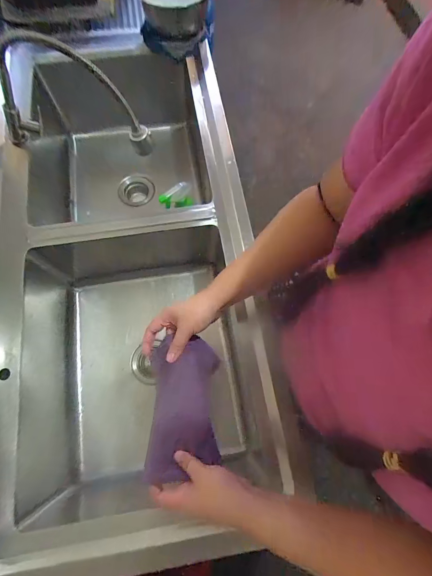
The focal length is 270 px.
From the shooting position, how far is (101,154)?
0.976 m

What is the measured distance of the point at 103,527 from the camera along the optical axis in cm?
41.2

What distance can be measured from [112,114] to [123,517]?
101.3 centimetres

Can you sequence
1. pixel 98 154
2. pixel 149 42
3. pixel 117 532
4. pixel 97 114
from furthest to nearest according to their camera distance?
pixel 98 154, pixel 97 114, pixel 149 42, pixel 117 532

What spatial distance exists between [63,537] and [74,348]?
1.275 ft

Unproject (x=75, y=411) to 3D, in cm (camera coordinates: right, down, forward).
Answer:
(-33.7, 29.4, 63.4)

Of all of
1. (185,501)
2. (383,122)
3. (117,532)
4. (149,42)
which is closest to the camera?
(383,122)

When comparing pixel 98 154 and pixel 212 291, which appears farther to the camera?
pixel 98 154

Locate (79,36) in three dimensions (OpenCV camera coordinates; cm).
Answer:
(-38.3, -70.4, 78.2)

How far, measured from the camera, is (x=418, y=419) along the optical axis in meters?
0.185

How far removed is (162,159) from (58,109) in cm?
34.6

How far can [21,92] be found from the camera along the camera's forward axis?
0.758 m

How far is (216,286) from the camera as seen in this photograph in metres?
0.410

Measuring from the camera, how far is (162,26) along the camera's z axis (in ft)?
2.385

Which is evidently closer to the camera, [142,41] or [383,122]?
[383,122]

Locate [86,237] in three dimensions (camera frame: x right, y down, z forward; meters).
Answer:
(-0.276, -0.106, 0.577)

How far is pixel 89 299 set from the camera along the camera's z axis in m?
0.761

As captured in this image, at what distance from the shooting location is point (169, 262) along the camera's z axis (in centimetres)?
75.8

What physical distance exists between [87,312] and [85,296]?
0.151 feet

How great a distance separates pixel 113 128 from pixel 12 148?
13.43 inches

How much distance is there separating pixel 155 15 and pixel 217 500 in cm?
101.5

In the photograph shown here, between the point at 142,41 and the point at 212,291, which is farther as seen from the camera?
the point at 142,41

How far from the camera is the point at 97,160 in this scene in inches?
38.83
